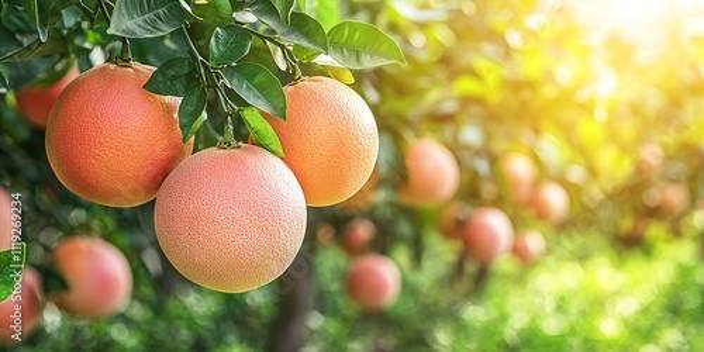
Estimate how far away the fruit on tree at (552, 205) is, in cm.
322.8
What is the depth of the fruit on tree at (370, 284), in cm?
357.8
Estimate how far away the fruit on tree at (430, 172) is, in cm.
231.3
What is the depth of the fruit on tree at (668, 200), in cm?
411.4
